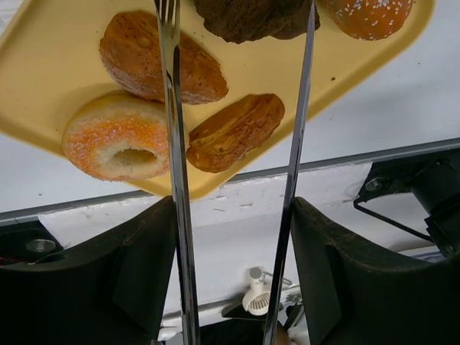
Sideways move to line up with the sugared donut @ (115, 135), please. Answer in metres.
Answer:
left by 0.092m
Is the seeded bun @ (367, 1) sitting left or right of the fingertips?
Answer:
right
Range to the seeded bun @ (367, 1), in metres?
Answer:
about 0.180m
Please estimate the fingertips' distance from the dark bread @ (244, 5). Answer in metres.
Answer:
about 0.107m
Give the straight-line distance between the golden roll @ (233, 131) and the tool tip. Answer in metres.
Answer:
about 0.126m
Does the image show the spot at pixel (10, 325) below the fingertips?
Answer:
yes
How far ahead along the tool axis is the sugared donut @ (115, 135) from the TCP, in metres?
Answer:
about 0.076m
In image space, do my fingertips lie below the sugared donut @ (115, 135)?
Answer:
yes
